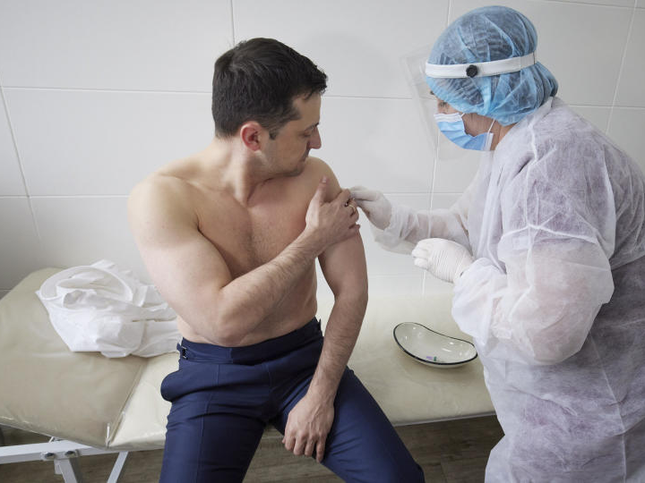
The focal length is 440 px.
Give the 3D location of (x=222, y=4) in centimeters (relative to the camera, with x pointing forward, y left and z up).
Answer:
(152, 33, 81)

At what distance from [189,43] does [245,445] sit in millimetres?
1315

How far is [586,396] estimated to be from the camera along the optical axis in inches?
37.8

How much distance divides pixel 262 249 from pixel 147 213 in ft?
1.00

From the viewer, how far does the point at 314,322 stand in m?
1.42

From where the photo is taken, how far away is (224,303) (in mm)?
1035

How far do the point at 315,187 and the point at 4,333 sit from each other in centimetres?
106

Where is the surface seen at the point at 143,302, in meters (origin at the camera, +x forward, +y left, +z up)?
(1.67, 0.65, -0.23)

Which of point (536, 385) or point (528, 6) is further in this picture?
point (528, 6)

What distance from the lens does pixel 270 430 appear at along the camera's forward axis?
1292mm

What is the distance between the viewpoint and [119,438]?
4.15 feet

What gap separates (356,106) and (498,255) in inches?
38.4

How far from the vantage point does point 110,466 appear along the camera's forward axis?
70.5 inches

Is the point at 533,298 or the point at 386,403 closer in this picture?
the point at 533,298

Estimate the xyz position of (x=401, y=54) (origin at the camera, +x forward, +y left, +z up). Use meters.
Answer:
(1.63, -0.30, 0.71)

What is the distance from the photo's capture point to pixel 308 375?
130cm

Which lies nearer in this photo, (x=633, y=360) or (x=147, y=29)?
(x=633, y=360)

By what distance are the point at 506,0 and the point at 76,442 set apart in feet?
6.55

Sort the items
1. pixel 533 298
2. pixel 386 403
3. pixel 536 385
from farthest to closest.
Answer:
pixel 386 403 > pixel 536 385 > pixel 533 298

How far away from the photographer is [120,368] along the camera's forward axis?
4.83 ft

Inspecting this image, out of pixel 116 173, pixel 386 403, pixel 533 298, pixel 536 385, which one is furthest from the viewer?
pixel 116 173

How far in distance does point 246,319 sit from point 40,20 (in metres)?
1.26

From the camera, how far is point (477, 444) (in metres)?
1.82
